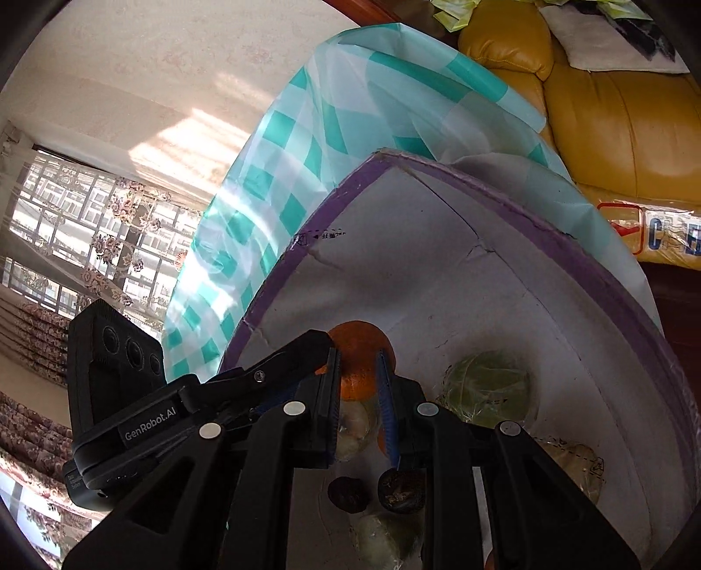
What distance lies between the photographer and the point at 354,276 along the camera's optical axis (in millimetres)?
197

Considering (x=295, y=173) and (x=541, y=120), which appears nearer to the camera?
(x=541, y=120)

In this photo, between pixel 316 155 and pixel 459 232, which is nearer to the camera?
pixel 459 232

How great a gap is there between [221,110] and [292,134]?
644mm

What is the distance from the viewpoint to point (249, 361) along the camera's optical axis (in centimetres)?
22.6

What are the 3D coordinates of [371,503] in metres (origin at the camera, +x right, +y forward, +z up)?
(0.017, 0.186, -0.189)

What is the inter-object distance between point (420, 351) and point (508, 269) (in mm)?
94

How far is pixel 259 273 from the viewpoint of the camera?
53.8 cm

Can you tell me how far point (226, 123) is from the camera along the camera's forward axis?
81.7 cm

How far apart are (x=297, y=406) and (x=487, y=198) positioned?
89 mm

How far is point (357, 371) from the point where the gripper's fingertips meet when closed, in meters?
0.005

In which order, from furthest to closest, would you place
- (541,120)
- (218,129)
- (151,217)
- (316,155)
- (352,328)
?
1. (151,217)
2. (218,129)
3. (316,155)
4. (541,120)
5. (352,328)

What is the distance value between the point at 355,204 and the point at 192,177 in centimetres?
104.1

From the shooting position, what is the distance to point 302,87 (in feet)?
1.11

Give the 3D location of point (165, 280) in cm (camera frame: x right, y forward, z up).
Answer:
(-105.2, 125.8, 5.9)

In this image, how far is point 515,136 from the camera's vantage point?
118mm

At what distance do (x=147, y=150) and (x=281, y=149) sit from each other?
789 millimetres

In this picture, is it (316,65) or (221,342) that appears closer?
(316,65)

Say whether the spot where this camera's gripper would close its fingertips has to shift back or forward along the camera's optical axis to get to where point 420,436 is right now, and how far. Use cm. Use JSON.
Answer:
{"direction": "back", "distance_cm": 5.7}

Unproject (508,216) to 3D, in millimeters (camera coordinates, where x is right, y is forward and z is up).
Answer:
(48, 71, 23)

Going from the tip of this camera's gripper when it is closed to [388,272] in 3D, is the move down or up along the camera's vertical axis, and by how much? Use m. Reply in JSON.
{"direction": "up", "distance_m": 0.050}

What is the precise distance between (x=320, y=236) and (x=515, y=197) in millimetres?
117

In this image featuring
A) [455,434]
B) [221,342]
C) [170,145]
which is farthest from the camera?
[170,145]

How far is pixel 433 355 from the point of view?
19.8 centimetres

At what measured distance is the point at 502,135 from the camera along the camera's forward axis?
0.11 m

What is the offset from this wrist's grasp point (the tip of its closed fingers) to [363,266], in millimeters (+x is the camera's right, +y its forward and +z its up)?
(7, 63, 54)

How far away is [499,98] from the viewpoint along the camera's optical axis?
0.17 m
